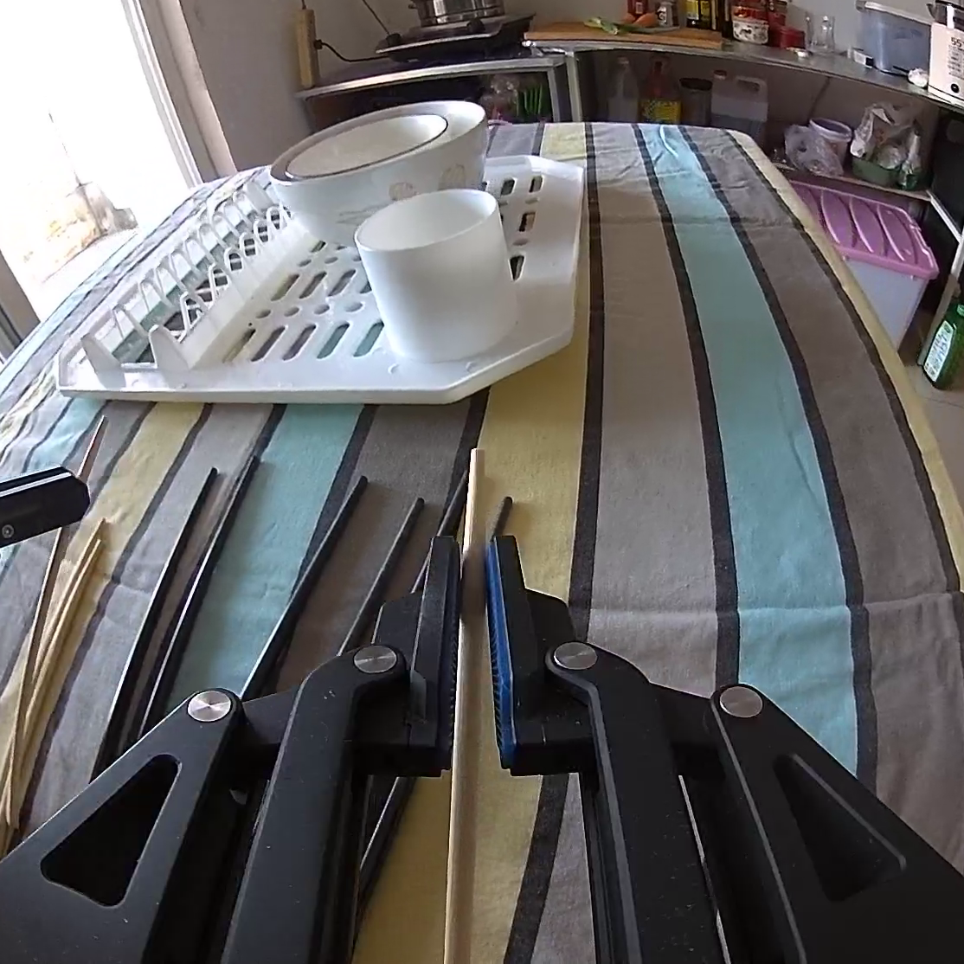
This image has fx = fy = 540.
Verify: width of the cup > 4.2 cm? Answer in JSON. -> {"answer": true}
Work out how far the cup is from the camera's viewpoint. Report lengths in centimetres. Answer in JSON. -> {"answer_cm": 21.7}
